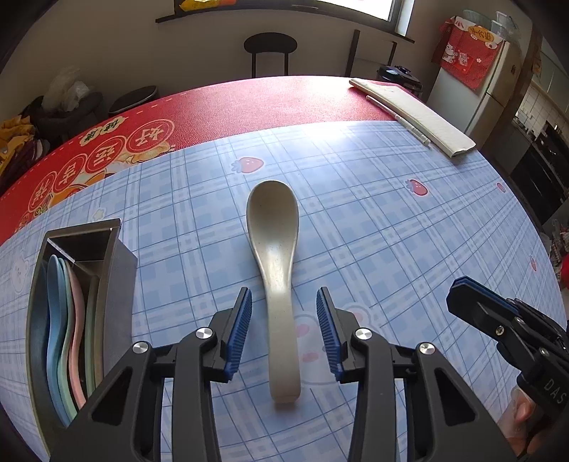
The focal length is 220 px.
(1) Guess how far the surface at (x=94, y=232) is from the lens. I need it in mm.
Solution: 107
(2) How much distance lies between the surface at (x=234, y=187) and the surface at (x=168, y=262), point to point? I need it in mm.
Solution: 84
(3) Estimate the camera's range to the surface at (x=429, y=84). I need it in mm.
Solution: 1189
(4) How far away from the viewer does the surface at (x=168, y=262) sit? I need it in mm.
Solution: 142
